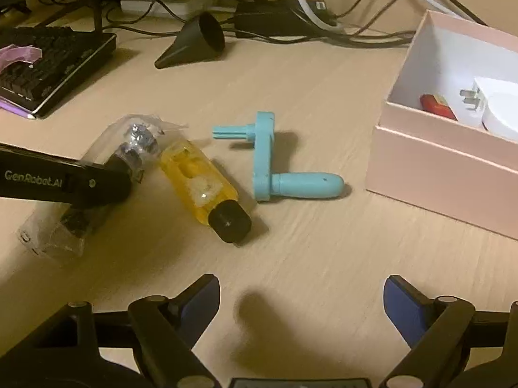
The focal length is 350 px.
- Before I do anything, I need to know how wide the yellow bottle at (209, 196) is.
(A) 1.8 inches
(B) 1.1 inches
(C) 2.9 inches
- B
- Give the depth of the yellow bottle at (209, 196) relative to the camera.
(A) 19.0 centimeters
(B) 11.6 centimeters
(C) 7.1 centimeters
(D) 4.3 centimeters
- A
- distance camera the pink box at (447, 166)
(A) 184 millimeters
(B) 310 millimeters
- A
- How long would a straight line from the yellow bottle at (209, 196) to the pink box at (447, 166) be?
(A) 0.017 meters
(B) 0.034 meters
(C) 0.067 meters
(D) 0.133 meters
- D
